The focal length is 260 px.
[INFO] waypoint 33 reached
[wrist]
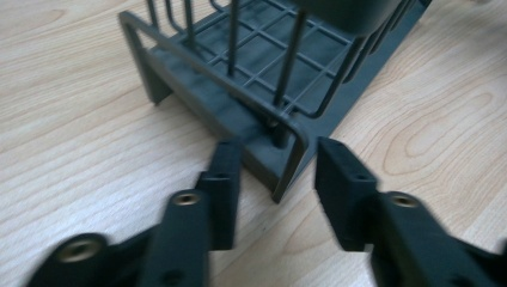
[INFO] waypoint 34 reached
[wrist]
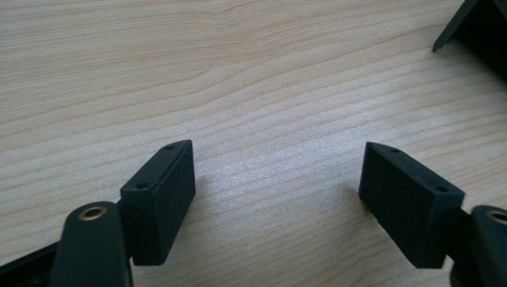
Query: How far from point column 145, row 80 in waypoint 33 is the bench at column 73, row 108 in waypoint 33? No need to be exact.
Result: Straight line: 49 mm.
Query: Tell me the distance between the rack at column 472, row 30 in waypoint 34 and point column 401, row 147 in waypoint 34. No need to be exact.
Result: Roughly 100 mm.
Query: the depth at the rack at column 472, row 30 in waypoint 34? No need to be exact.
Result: 153 mm, roughly.
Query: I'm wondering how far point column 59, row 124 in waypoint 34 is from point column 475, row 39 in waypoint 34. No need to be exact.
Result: Estimated: 228 mm.
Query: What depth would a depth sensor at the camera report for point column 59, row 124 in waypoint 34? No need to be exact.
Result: Maybe 120 mm.
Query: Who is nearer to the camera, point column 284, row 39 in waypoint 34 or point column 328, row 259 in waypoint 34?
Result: Closer: point column 328, row 259 in waypoint 34
